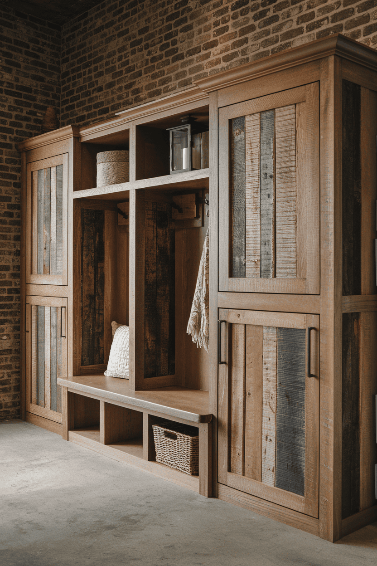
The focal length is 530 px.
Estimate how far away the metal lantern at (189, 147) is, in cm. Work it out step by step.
Edge pixels: (187, 115), (186, 171)
True span ≈ 36.6 cm
Apparent span = sqrt((187 - 186)^2 + (171 - 115)^2) = 56 px
Depth = focal length * true span / apparent span = 530 * 36.6 / 56 = 346.4 cm
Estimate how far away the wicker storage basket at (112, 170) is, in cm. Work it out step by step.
Edge pixels: (112, 150), (112, 184)
True span ≈ 26.0 cm
Apparent span = 184 - 150 = 34 px
Depth = focal length * true span / apparent span = 530 * 26.0 / 34 = 405.3 cm
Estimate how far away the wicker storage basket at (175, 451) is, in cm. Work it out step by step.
Edge pixels: (175, 422), (175, 469)
True span ≈ 29.5 cm
Apparent span = 469 - 422 = 47 px
Depth = focal length * true span / apparent span = 530 * 29.5 / 47 = 332.7 cm
